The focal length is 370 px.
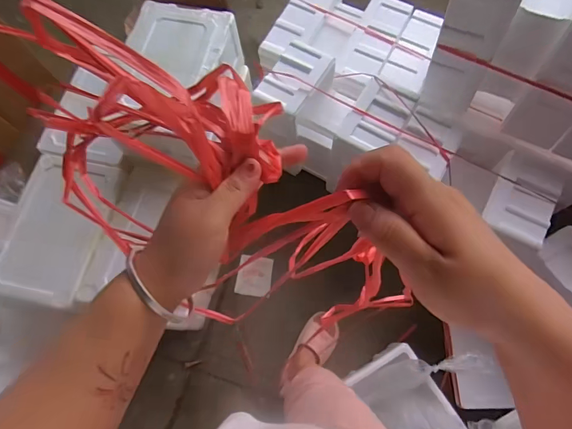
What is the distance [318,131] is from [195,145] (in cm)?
86.1

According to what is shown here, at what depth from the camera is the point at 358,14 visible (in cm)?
129.6

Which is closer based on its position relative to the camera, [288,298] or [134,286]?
[134,286]

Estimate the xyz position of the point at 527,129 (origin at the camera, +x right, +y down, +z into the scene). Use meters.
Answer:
(0.704, -0.247, 1.047)

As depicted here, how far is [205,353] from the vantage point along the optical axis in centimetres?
118.5

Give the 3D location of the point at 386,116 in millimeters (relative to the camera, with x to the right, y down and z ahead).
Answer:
(289, -280, 1042)

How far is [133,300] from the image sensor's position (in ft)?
0.801

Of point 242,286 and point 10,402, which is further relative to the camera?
point 242,286

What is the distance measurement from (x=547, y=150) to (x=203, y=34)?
3.334 ft

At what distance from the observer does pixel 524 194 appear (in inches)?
36.12

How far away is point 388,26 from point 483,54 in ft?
1.436

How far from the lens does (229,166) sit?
27.0 cm

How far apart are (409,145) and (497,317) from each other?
2.863 ft

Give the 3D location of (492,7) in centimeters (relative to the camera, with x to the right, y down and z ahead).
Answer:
(47.9, -47.8, 83.2)

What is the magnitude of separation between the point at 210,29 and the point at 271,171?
0.815m

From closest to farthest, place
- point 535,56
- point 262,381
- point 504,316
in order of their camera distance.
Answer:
1. point 504,316
2. point 535,56
3. point 262,381

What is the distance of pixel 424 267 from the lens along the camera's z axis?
0.613ft

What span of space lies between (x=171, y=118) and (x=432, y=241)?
0.544 ft

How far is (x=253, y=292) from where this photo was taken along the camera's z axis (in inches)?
51.05

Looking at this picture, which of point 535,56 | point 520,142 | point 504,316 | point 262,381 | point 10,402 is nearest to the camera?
point 504,316

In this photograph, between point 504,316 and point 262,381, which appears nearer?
point 504,316

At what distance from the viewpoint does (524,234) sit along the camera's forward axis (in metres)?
0.891

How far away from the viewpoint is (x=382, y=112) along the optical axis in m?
1.044
